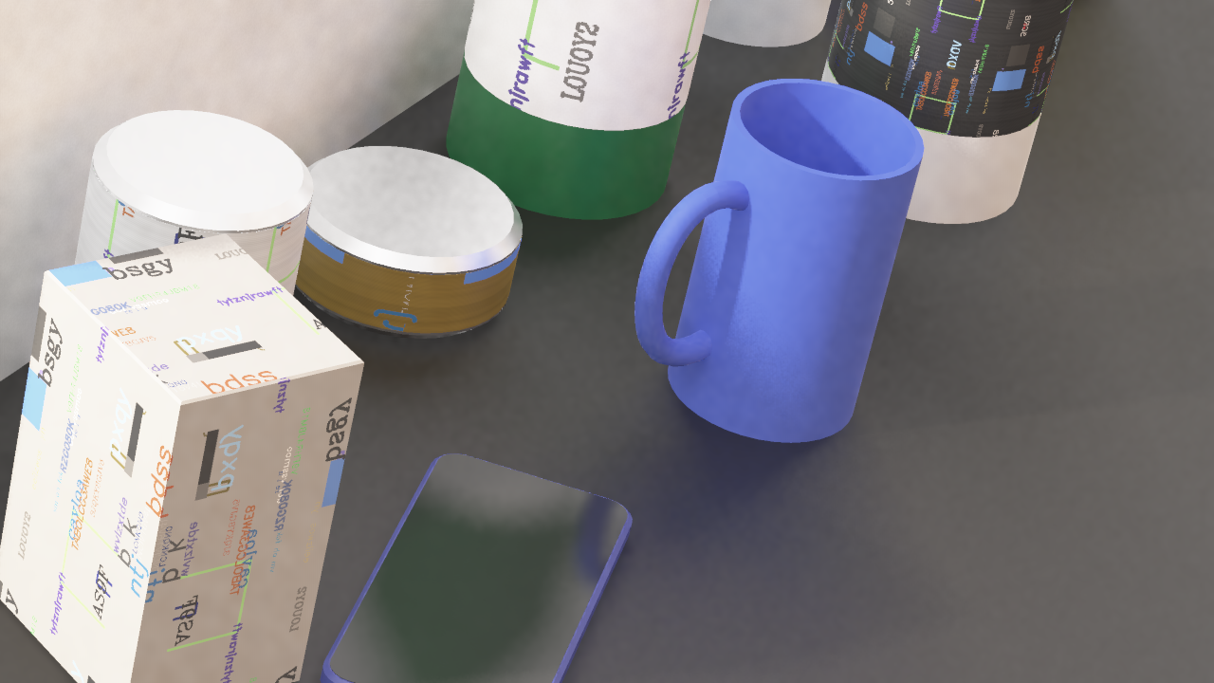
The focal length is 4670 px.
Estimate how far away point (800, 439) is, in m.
1.684
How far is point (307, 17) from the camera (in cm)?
171.6
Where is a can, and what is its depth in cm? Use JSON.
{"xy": [407, 243], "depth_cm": 167.9}
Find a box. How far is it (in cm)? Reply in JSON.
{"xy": [175, 469], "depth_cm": 141.2}
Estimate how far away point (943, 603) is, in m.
1.615
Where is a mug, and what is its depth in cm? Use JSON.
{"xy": [784, 260], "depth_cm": 164.3}
